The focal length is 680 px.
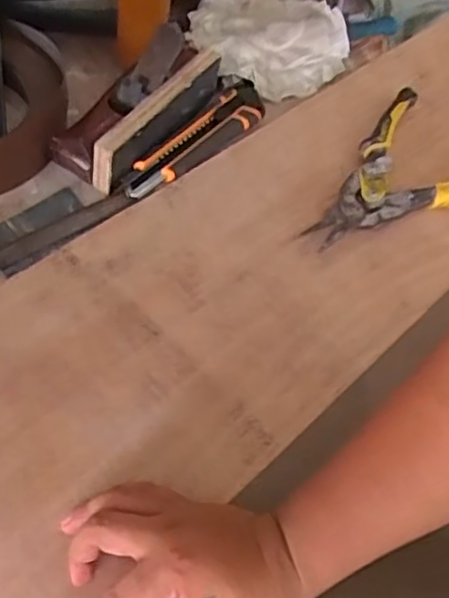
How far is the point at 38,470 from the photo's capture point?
0.477 m

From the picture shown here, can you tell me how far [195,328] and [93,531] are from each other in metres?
0.196

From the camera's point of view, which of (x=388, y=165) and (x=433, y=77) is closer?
(x=388, y=165)

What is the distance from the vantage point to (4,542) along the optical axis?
1.462 ft

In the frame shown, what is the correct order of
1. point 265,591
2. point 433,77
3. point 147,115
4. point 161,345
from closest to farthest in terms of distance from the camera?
point 265,591 < point 161,345 < point 147,115 < point 433,77

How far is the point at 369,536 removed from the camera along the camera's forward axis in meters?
0.416

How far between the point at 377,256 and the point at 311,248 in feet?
0.210

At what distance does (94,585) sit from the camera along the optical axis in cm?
43.9

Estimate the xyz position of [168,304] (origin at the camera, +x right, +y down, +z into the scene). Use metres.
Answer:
(-0.048, 0.004, 0.571)

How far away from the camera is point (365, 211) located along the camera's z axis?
0.636 m

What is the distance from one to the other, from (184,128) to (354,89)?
201 mm

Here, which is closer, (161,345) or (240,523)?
(240,523)

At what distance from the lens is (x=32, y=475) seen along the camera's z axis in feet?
1.554

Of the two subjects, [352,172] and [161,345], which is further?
[352,172]

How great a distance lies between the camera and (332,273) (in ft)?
2.035

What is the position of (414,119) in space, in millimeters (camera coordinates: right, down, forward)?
(194, -186, 743)

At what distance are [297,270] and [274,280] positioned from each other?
25mm

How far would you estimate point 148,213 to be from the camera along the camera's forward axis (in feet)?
2.031

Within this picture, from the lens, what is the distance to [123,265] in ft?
1.912

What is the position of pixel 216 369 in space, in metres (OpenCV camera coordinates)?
(-0.007, 0.056, 0.546)

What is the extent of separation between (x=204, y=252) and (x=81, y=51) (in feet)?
0.950

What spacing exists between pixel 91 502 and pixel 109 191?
0.298 meters

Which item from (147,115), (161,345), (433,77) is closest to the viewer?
(161,345)
